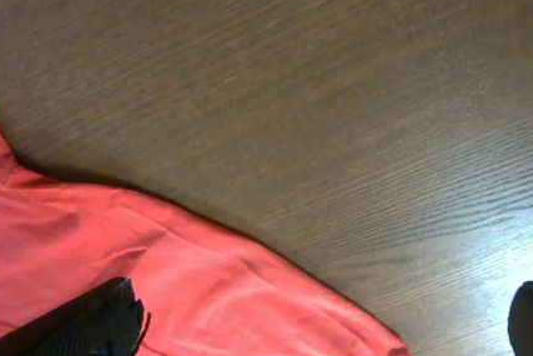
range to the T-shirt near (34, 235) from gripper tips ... 0.296 metres
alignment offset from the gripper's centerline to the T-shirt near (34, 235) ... left 0.216 metres, down 0.109 metres
